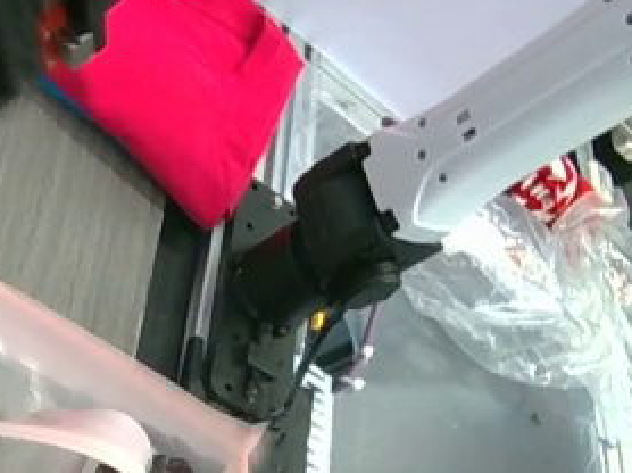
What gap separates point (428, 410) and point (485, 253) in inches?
5.72

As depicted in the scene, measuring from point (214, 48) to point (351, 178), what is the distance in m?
0.202

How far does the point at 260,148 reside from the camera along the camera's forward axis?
0.699 m

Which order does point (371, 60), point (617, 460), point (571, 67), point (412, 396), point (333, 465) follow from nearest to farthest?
point (571, 67), point (333, 465), point (412, 396), point (371, 60), point (617, 460)

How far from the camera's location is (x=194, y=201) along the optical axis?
2.031 ft

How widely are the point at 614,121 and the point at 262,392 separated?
26.3cm

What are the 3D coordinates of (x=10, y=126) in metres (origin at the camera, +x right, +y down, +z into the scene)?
(-0.191, -0.070, 0.549)

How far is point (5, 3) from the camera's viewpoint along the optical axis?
173 millimetres

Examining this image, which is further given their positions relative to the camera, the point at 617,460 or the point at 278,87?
the point at 617,460

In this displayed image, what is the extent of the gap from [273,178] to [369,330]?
142 mm

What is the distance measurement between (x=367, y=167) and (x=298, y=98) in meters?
0.275

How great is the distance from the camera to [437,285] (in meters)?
0.769

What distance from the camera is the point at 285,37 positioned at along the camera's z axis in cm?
76.1

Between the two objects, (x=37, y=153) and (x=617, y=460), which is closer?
(x=37, y=153)

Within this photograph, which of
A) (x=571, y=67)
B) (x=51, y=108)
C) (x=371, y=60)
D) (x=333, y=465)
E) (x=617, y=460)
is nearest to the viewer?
(x=571, y=67)

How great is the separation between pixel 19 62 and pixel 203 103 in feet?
1.528

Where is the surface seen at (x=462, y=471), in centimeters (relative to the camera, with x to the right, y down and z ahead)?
(11.9, 19.3, 73.9)

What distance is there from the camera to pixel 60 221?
54.4 centimetres

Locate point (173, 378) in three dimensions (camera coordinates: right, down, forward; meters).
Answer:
(-0.090, 0.090, 0.559)

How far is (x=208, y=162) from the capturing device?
62.9cm

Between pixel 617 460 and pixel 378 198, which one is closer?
pixel 378 198

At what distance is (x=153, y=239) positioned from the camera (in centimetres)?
59.8

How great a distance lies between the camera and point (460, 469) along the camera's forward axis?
2.420 ft
